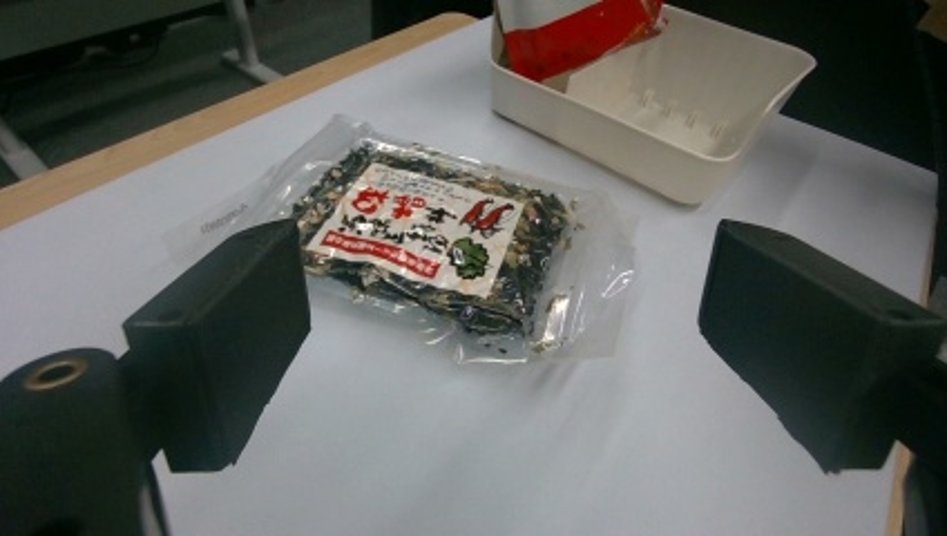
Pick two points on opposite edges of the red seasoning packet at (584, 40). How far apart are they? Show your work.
True size: about 10.8 cm
Endpoints: (505, 40), (635, 40)
Size in pixels = 635 - 505 = 130 px
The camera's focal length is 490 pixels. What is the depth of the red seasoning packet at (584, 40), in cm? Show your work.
Distance = focal length * true size / size in pixels = 490 * 10.8 / 130 = 40.7 cm
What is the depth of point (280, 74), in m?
1.74
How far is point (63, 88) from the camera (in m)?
1.60
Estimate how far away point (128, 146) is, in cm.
40.6
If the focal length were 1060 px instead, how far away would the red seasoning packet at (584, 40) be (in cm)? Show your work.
Distance = focal length * true size / size in pixels = 1060 * 10.8 / 130 = 88.1 cm
